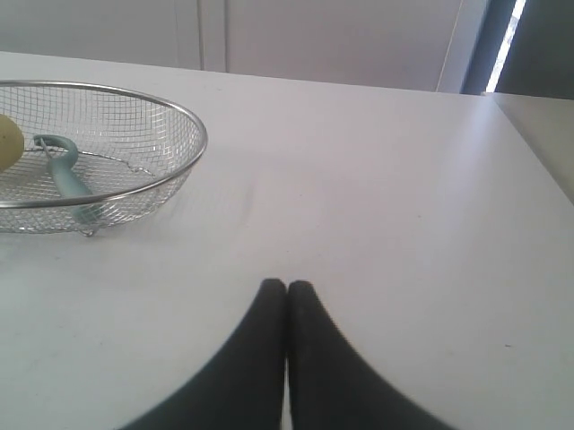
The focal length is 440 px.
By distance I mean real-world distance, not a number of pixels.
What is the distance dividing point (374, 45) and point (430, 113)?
439mm

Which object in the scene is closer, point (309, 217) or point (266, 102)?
point (309, 217)

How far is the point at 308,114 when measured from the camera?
24.03 inches

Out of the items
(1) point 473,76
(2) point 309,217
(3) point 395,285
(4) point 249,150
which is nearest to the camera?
(3) point 395,285

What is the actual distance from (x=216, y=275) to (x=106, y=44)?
2.970ft

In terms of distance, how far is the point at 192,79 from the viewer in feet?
2.28

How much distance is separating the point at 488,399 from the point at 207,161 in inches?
13.53

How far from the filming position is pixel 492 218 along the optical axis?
1.425 ft

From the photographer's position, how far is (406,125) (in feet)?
1.96

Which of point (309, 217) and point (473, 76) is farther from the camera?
point (473, 76)

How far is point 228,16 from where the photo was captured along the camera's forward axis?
1016mm

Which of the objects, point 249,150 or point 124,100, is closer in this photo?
point 124,100

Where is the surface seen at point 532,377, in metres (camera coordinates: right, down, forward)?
(0.159, 0.118, 0.289)

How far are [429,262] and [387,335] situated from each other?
0.09 m

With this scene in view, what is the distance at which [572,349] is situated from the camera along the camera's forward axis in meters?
0.31

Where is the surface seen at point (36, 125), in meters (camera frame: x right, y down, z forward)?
(-0.266, -0.075, 0.476)

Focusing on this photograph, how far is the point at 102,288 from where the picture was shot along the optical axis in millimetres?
333

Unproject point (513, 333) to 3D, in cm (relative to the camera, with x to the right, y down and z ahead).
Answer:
(16.2, 9.8, 31.8)

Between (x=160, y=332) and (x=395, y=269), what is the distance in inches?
7.48

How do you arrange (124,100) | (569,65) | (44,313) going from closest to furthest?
1. (44,313)
2. (124,100)
3. (569,65)

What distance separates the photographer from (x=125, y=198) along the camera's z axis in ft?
1.06

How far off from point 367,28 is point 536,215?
26.90 inches

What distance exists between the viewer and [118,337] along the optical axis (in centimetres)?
29.8
